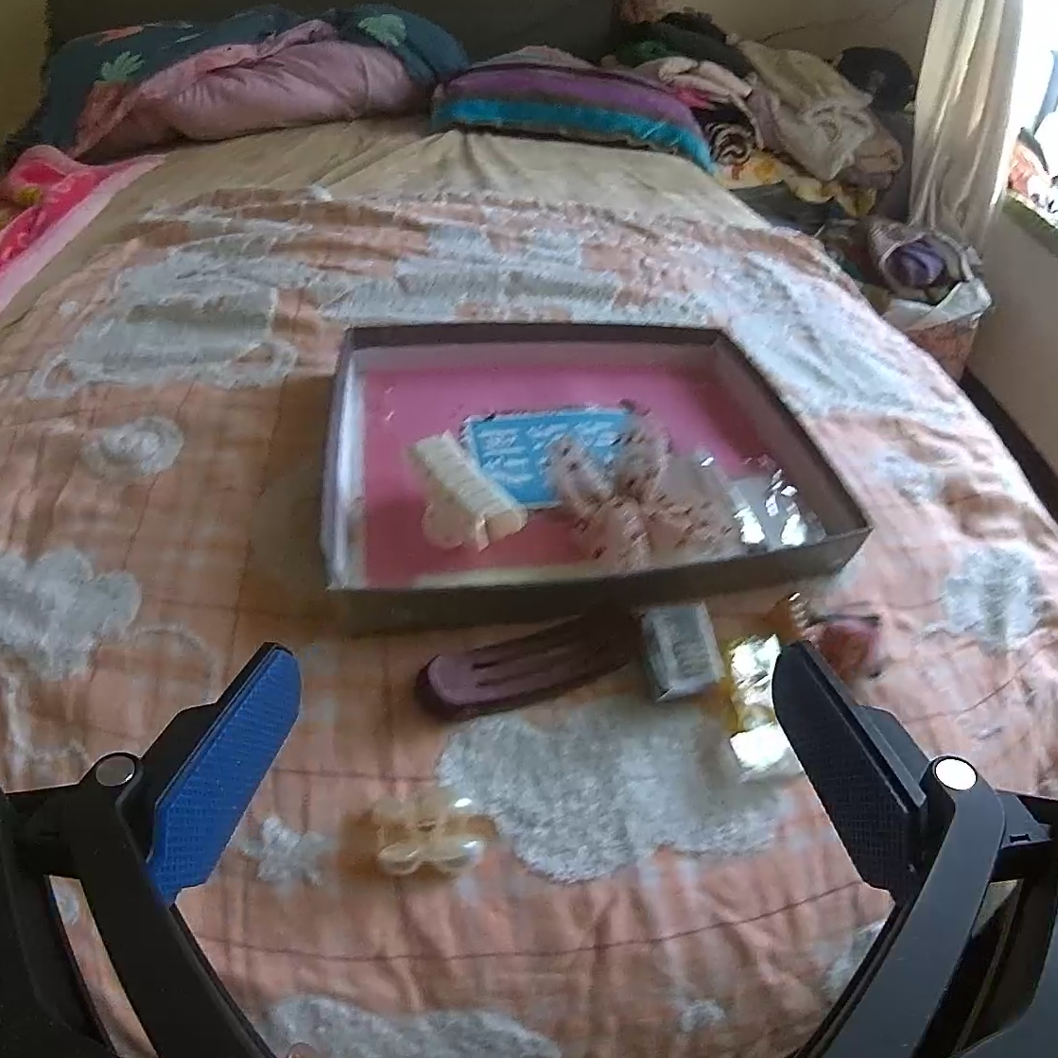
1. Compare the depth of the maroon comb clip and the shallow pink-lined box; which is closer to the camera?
the maroon comb clip
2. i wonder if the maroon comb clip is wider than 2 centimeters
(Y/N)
Y
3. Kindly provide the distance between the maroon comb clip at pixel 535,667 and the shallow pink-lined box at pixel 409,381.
23.6 centimeters
